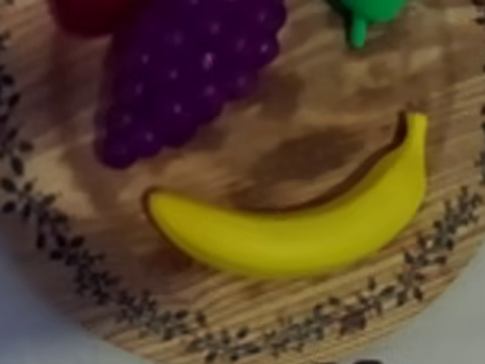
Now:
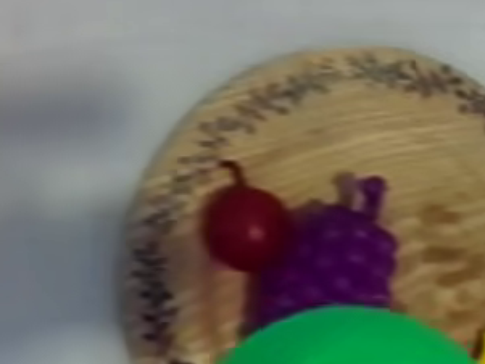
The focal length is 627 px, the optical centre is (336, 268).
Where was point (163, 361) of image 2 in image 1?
[4, 163]
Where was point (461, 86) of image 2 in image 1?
out of view
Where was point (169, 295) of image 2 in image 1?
[11, 79]
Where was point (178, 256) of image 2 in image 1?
[22, 30]
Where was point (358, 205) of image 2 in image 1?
out of view
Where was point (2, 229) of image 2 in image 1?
out of view
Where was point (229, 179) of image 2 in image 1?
out of view
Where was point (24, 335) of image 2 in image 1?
out of view
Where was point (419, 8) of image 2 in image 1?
out of view
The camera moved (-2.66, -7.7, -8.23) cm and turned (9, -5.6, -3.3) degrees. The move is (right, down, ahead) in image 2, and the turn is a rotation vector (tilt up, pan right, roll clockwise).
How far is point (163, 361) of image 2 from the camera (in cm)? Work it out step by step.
Match in image 1: (4, 163)
Lens distortion: too large to triangulate
Depth ~ 38.5 cm
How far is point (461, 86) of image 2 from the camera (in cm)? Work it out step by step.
Match in image 1: out of view, so can't triangulate
Depth ~ 42.3 cm
